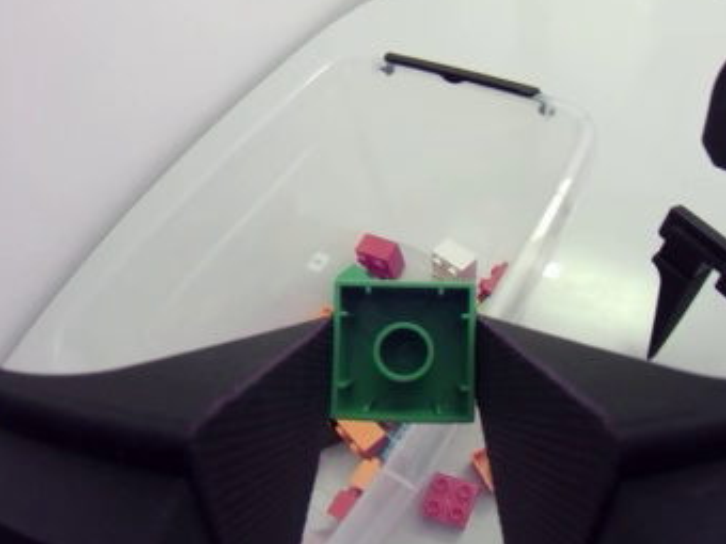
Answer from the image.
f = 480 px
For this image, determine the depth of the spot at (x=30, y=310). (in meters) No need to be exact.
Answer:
Around 0.48 meters.
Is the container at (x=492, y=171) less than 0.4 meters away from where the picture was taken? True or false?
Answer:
True.
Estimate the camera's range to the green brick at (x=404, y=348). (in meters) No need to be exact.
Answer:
Around 0.10 meters.
